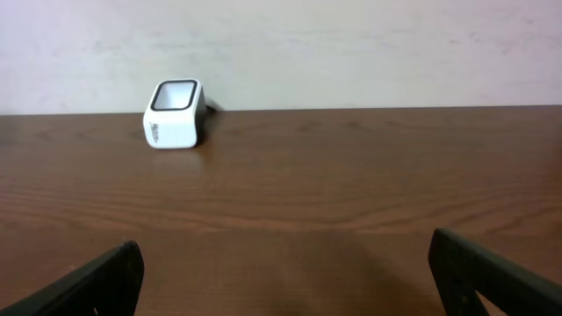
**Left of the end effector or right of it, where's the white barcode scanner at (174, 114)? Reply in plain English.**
I'm going with left.

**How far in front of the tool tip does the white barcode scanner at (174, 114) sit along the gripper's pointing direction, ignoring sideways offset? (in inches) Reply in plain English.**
15.1 inches in the pointing direction.

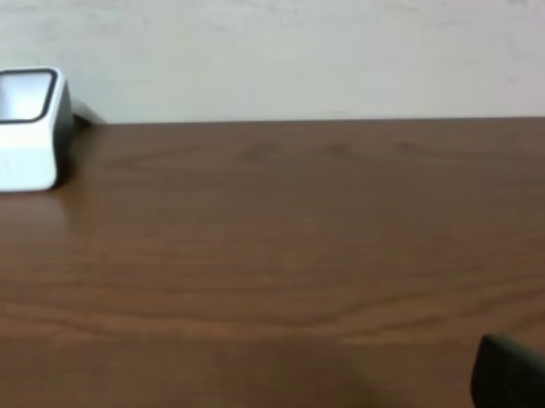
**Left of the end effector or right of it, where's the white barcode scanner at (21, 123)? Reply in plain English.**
I'm going with left.

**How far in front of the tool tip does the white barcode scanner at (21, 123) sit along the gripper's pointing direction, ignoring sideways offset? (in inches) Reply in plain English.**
15.3 inches in the pointing direction.

